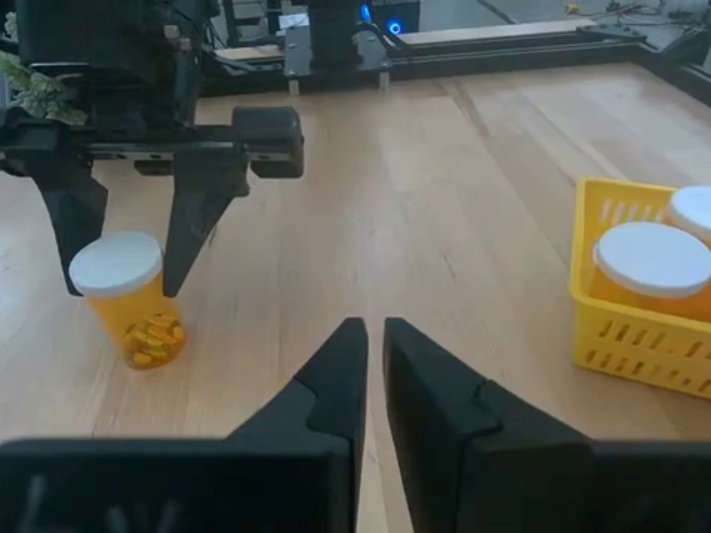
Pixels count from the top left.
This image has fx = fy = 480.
the pill bottle at (117, 265) maximum length:
0.075 m
distance from camera to the pill bottle at (117, 265):
0.237 m
the pill bottle at (117, 265) real width:
0.036 m
